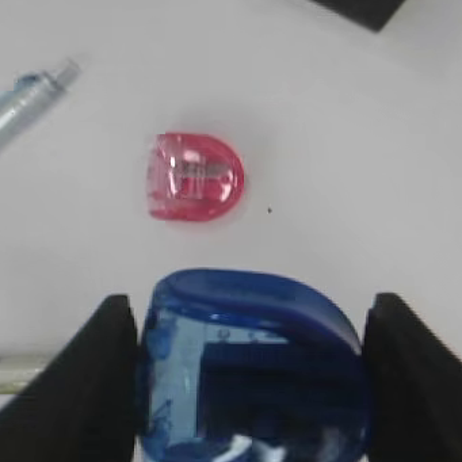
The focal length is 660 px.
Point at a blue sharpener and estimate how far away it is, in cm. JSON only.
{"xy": [252, 389], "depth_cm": 10.1}
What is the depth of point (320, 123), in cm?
29.9
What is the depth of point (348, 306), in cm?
29.4
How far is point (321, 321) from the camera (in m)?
0.104
